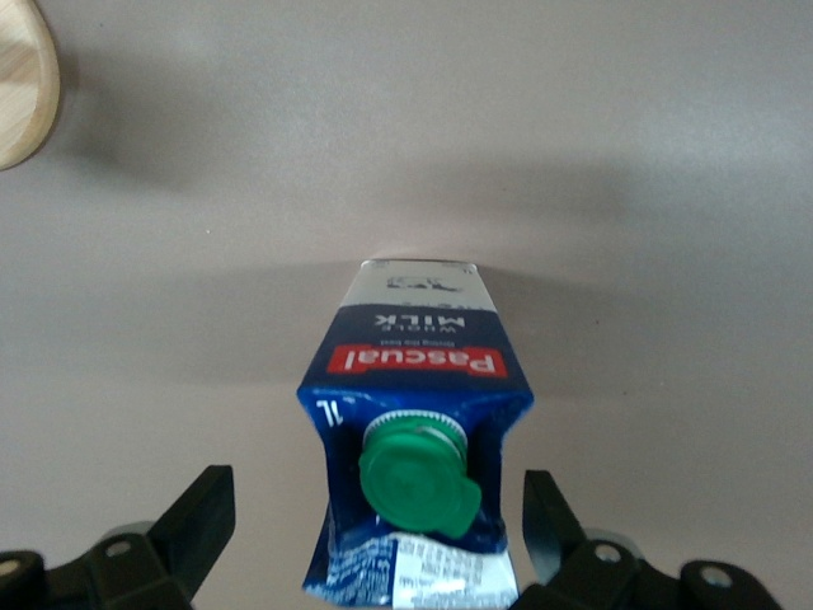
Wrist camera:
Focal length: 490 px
Operator: whats the distance to the green cap located at 416,486 from the gripper fingers
In cm, please.
Robot: 3.3 centimetres
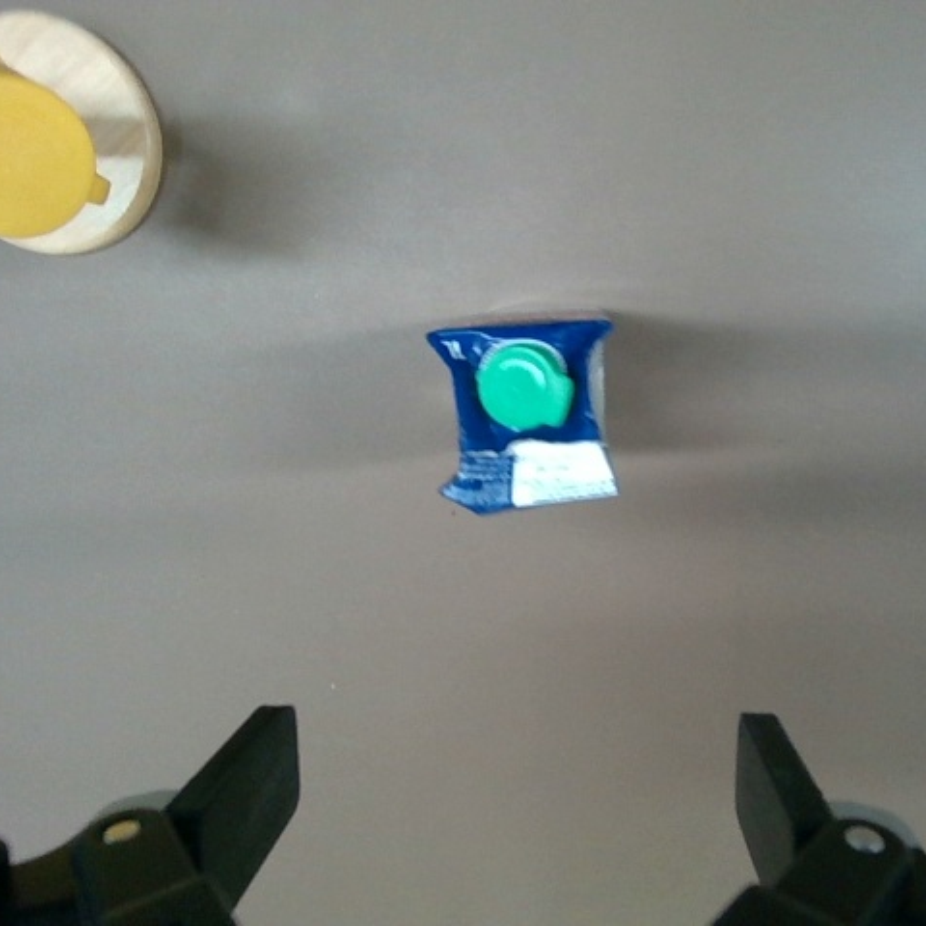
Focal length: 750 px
Operator: whats the distance to the green cap located at 527,390 from the gripper fingers
In cm, please.
Robot: 14.2 centimetres
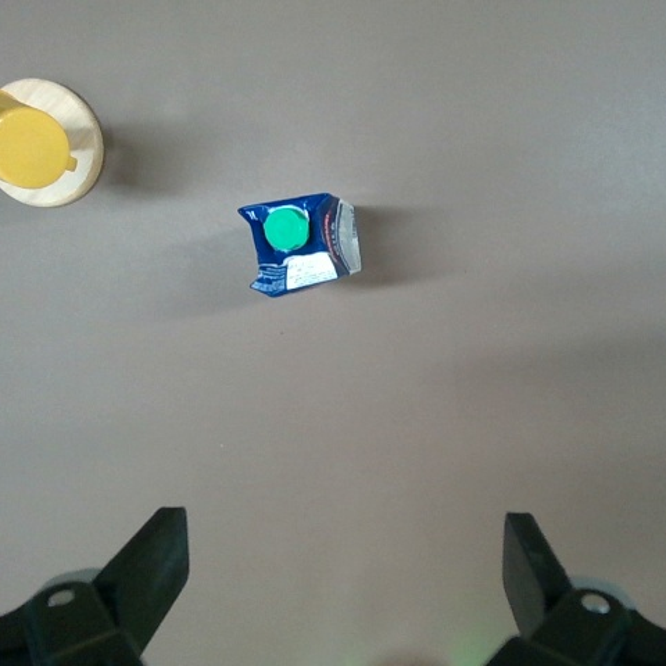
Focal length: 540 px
Operator: whats the distance to the green cap located at 287,232 from the gripper fingers
In cm, please.
Robot: 27.2 centimetres
